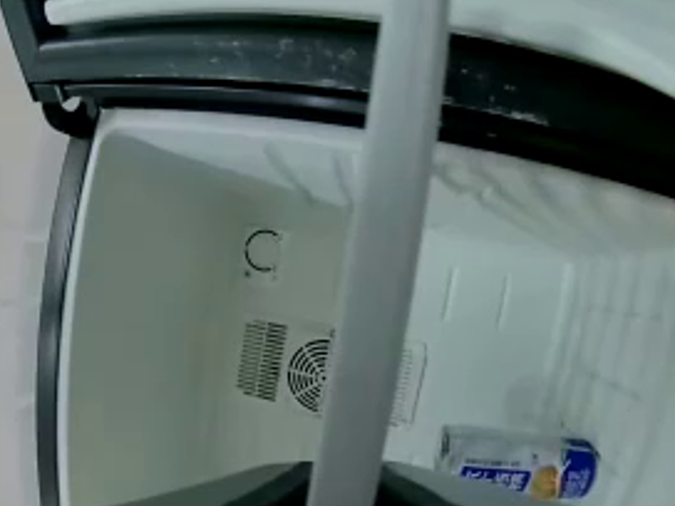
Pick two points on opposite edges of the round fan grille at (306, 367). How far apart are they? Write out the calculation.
Real size: about 7.3 cm
Opposite edges: (303, 407), (309, 342)
Apparent size = sqrt((309 - 303)^2 + (407 - 342)^2) = 65 px
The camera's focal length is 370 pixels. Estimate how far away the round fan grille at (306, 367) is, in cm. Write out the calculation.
Depth = focal length * real size / apparent size = 370 * 7.3 / 65 = 41.6 cm
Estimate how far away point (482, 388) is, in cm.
38.5
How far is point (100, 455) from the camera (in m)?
0.248
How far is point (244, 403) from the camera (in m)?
0.413
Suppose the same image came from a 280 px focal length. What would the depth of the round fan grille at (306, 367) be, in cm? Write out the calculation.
Depth = focal length * real size / apparent size = 280 * 7.3 / 65 = 31.4 cm
